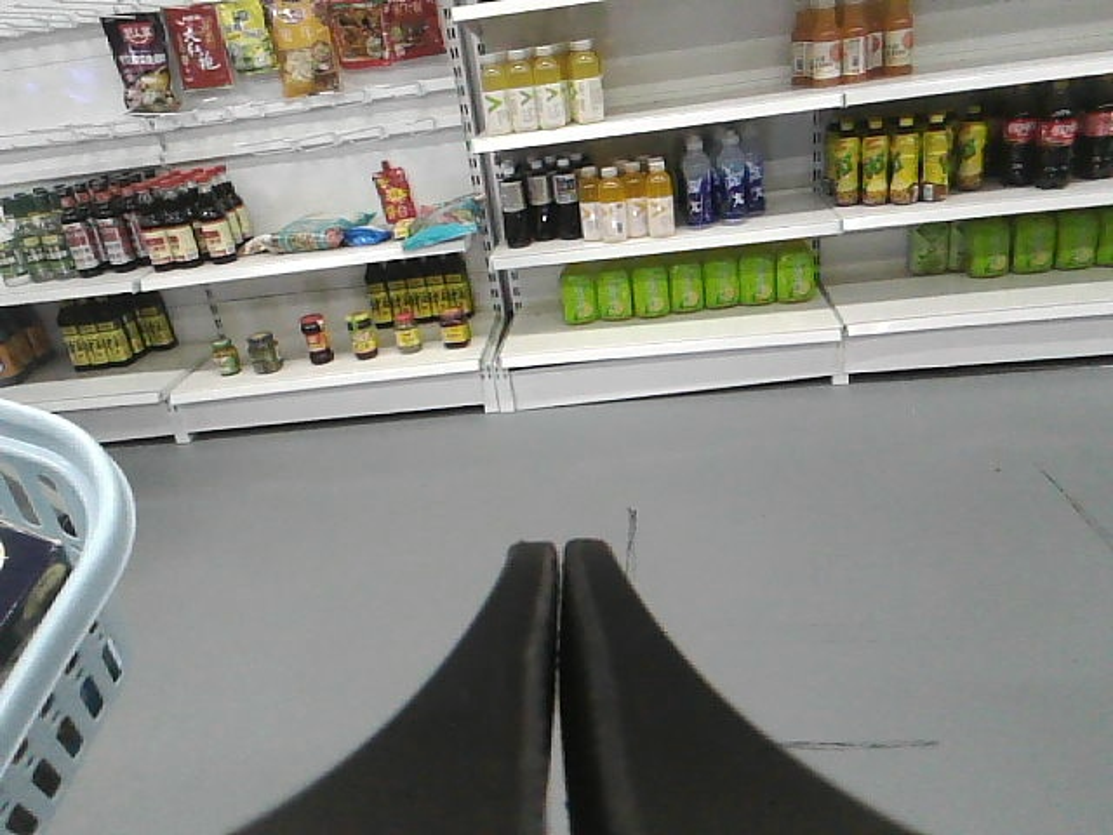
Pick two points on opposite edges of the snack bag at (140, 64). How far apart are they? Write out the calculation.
True size ≈ 13.7 cm
Edges: (119, 70), (168, 57)
Apparent size = √((168 - 119)² + (70 - 57)²) = 51 px
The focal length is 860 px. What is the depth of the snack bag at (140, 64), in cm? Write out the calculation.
Depth = focal length · true size / apparent size = 860 · 13.7 / 51 = 231.0 cm
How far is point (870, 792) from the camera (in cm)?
115.5
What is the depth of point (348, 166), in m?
2.49
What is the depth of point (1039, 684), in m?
1.27
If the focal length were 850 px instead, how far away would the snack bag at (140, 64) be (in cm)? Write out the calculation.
Depth = focal length · true size / apparent size = 850 · 13.7 / 51 = 228.3 cm
